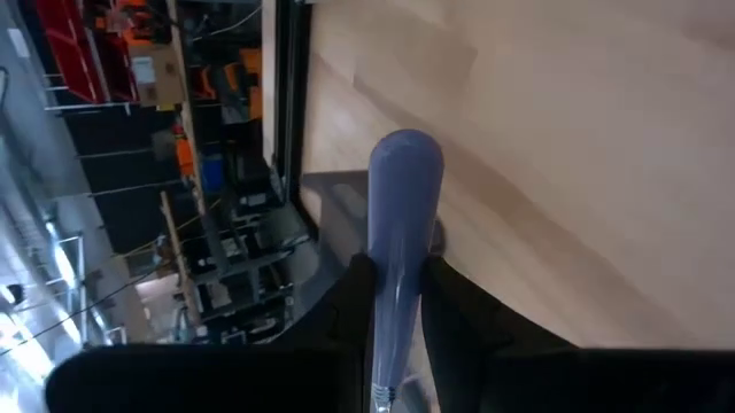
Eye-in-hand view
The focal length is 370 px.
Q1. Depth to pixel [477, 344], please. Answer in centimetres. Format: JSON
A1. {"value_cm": 6.2}

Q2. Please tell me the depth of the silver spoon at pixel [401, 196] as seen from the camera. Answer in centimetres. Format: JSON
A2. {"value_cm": 9.4}

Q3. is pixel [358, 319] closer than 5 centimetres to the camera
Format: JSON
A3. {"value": false}

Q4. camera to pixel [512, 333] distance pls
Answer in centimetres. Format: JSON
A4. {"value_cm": 6.2}

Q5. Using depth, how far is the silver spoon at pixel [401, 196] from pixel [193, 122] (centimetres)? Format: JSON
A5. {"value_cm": 269.5}

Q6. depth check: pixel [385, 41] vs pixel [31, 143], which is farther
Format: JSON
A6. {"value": "pixel [31, 143]"}

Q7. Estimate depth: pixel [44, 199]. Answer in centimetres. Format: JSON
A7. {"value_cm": 387.7}

